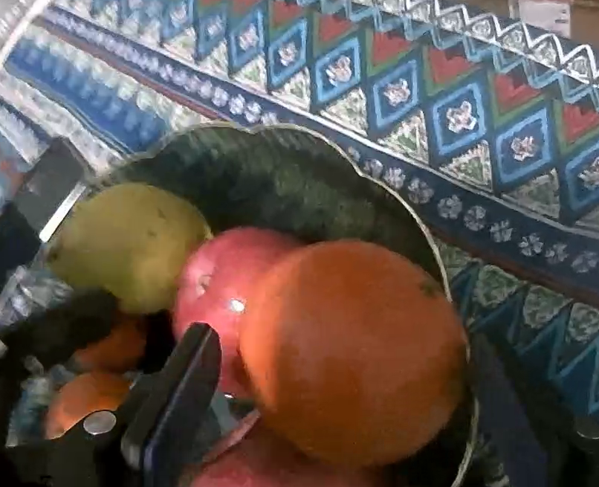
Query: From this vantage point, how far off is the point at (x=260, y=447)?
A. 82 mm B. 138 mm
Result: B. 138 mm
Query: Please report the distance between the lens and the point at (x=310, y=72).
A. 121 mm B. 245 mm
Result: B. 245 mm
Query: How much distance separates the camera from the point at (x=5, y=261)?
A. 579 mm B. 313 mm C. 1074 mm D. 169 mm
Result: B. 313 mm
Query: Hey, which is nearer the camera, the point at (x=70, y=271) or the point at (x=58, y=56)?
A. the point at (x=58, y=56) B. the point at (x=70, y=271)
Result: B. the point at (x=70, y=271)
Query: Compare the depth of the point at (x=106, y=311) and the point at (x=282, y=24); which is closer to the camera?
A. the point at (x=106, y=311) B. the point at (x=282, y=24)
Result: A. the point at (x=106, y=311)
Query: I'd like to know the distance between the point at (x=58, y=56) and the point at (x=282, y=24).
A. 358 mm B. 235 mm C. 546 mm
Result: B. 235 mm
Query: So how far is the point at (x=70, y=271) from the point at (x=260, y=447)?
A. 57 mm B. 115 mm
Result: B. 115 mm
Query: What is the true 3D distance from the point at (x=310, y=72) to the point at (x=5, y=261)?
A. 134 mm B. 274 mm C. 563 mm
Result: B. 274 mm
